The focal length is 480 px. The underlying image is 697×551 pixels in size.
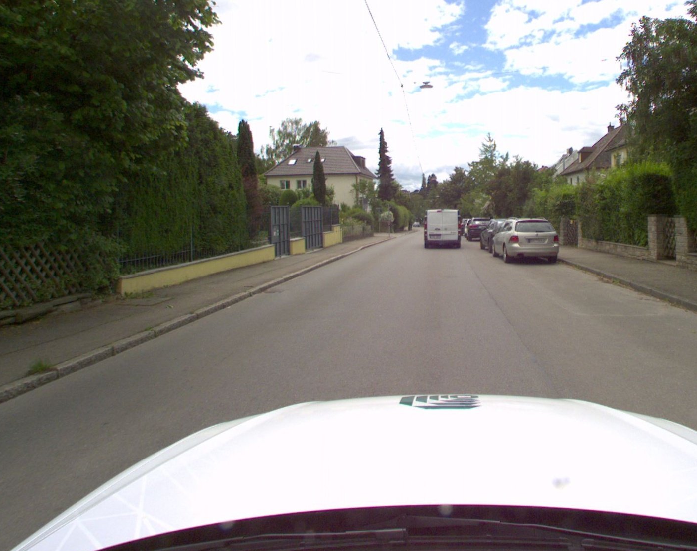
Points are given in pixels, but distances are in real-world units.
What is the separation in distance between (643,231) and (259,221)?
12457 mm

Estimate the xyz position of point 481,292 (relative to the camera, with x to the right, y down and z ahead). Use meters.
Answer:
(2.70, 0.34, 9.44)

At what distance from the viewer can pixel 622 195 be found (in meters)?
13.3

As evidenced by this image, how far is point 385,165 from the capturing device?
3005 inches

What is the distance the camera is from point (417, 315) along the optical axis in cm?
744

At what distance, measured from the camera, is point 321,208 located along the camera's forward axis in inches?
990

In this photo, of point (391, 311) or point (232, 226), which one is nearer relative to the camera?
point (391, 311)

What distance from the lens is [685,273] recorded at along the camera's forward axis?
9584mm

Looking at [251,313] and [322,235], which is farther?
[322,235]

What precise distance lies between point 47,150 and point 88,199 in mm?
1212

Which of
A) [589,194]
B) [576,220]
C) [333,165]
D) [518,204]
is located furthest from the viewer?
[333,165]

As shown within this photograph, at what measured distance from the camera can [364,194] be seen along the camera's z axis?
57.2 m

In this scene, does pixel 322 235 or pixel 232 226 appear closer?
pixel 232 226

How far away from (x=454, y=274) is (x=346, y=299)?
4.21 m

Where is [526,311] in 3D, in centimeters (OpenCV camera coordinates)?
(287, 57, 747)

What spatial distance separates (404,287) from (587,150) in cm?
4791

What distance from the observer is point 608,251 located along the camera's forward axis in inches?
613

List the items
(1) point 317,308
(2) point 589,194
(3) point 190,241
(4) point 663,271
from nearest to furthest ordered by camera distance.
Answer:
(1) point 317,308, (4) point 663,271, (3) point 190,241, (2) point 589,194

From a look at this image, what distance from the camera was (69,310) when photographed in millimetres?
8713

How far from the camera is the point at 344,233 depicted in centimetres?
3095

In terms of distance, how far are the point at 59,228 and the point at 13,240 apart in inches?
34.0

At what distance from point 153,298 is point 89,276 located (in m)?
1.18

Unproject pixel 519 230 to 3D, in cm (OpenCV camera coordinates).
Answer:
(543, -134, 1444)
